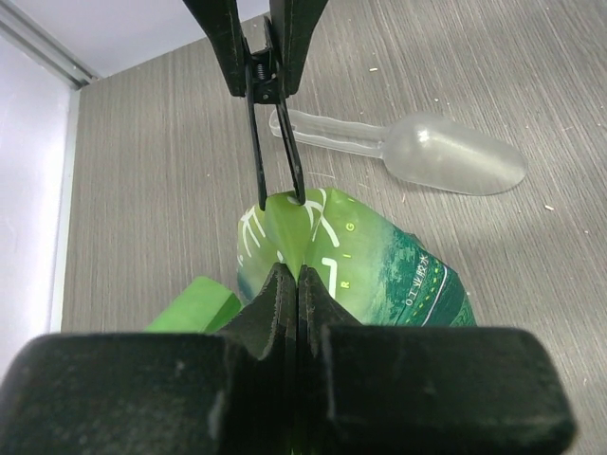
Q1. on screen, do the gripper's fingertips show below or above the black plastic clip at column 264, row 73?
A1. In the image, the gripper's fingertips are below the black plastic clip at column 264, row 73.

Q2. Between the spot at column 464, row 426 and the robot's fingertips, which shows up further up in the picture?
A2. In the picture, the robot's fingertips appear further up.

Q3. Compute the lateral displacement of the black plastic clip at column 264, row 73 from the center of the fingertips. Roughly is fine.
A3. Just about 0.01 m left.

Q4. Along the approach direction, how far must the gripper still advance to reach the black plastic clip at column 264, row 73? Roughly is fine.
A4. About 0.06 m.

